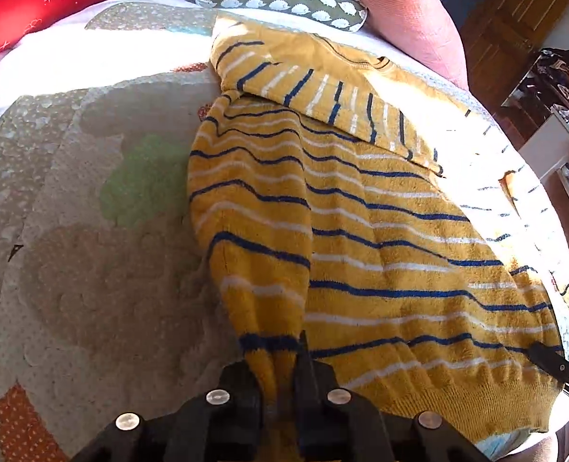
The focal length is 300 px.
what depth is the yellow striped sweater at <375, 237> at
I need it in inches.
8.3 inches
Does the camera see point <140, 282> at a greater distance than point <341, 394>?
yes
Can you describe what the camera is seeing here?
A mustard-yellow knitted garment with navy and pale stripes is laid out on a patterned cover, with part of it folded over. Pink, red and patterned cushions sit along the far edge, and dark gripper parts with round metal fasteners show at the bottom. Bright light falls across the top and right of the scene.
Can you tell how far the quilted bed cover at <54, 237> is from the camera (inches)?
5.6 inches
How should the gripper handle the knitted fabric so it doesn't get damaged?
Pinch it gently and lift it slowly, so the knit doesn't snag or stretch.
